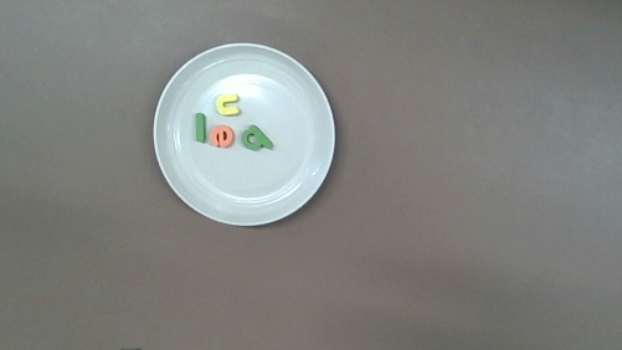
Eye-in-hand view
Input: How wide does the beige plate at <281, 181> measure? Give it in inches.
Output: Around 7.9 inches across.
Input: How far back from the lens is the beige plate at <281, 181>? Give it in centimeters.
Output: I'd estimate 55.0 centimeters.
